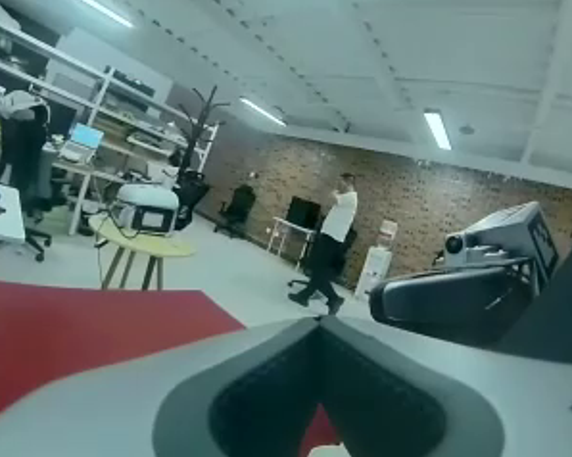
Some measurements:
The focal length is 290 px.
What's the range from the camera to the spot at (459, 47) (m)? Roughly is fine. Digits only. 2.0
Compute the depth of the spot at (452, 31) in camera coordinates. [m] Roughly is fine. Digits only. 1.9
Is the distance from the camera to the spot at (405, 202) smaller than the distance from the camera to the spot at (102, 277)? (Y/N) N
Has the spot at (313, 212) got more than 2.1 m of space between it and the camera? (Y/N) Y
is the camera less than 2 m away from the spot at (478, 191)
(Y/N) N
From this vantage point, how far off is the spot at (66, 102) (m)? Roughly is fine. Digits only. 3.1
